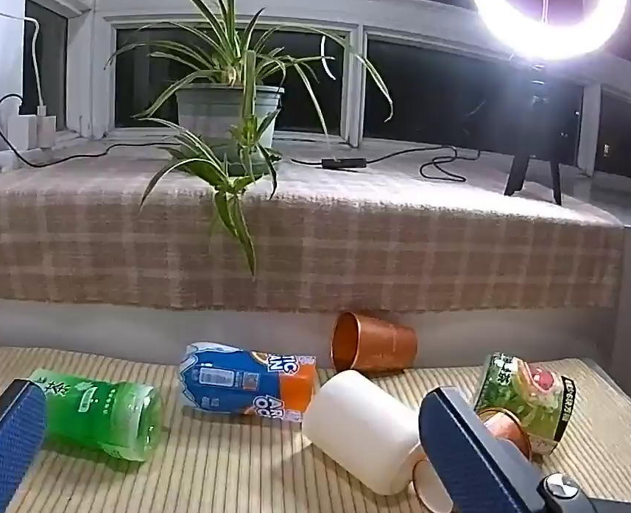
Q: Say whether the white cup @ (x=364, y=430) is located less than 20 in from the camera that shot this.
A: Yes.
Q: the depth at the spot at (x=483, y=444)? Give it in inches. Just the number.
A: 3.3
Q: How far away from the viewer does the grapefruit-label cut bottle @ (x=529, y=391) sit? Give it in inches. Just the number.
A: 14.7
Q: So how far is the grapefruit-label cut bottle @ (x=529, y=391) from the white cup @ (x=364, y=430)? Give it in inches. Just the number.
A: 6.6
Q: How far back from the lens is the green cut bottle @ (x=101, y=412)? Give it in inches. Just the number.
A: 12.0
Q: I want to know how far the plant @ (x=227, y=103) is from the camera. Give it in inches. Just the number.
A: 21.1
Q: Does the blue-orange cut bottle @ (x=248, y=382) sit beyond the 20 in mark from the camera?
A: No.
